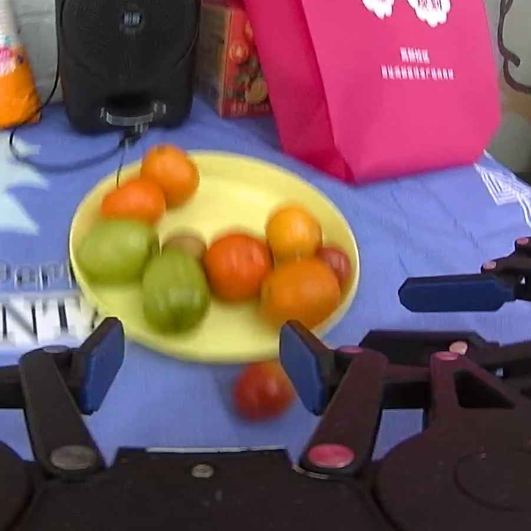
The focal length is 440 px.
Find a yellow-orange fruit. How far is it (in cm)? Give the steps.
Position in the image: (293, 233)
Edges: (266, 241), (320, 224)
Size in the image = √((320 − 266)² + (241 − 224)²) = 57 px
Actual size ≈ 3.4 cm
Distance from the camera = focal length × actual size / size in the image = 440 × 3.4 / 57 = 26.2 cm
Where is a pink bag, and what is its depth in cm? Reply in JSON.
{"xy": [361, 10], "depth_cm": 34.4}
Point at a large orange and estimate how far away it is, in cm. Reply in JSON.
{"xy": [299, 292], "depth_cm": 22.2}
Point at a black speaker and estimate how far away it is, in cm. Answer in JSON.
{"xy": [129, 4], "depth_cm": 33.4}
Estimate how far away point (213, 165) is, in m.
0.344
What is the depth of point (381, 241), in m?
0.309
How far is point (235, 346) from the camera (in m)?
0.229
